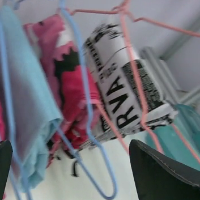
Report the distance the pink-red trousers at (65, 77) lies ahead of the fingertips along the gripper's heading.
a: 22.0 centimeters
b: 34.2 centimeters
a
Tell me how far the end effector's fingertips are from the comic-print trousers at (127, 89).
a: 41.9 centimeters
b: 28.0 centimeters
c: 18.7 centimeters
b
sideways offset the pink-red trousers at (65, 77) vs gripper
left by 0.8 centimeters
